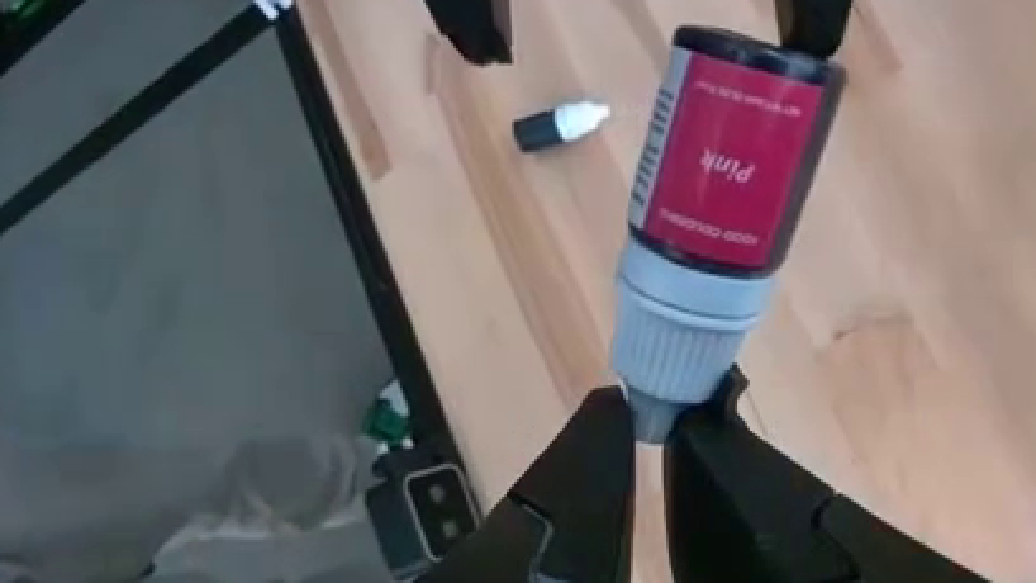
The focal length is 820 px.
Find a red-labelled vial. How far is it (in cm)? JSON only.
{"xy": [748, 97], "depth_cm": 7.9}
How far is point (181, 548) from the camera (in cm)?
100.6
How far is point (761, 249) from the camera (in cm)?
8.4
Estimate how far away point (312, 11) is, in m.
0.49
